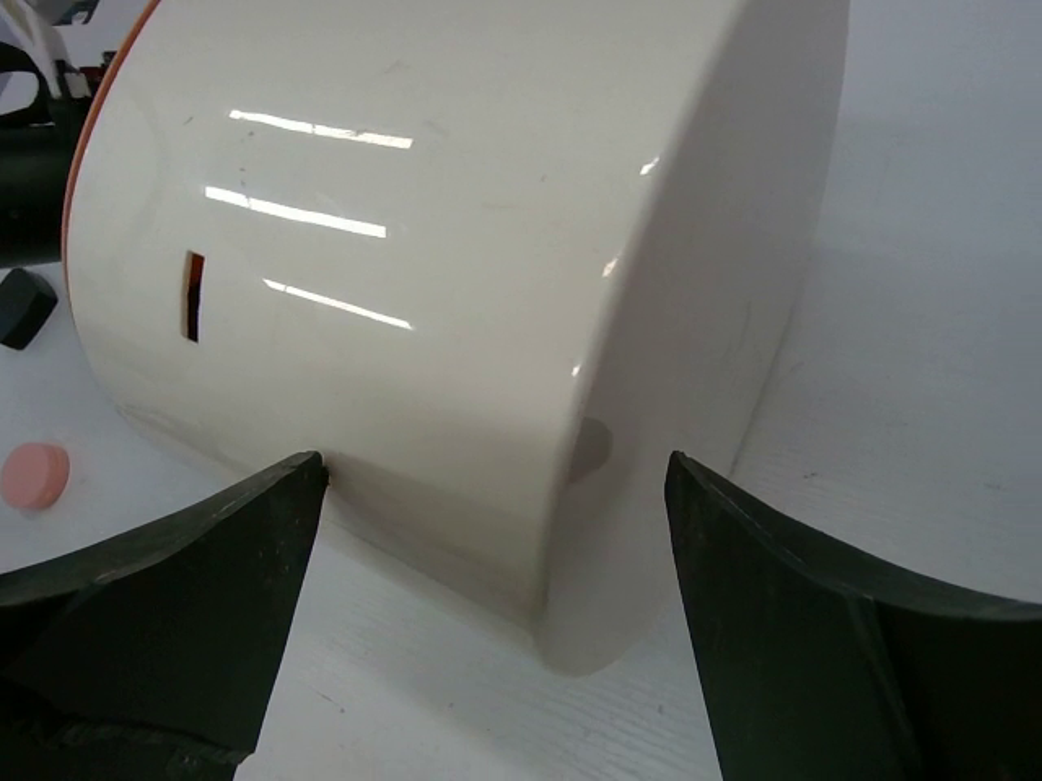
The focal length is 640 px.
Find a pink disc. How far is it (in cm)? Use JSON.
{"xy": [35, 479], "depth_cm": 51.6}
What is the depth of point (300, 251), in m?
0.141
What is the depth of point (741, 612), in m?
0.101
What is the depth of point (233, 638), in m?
0.104
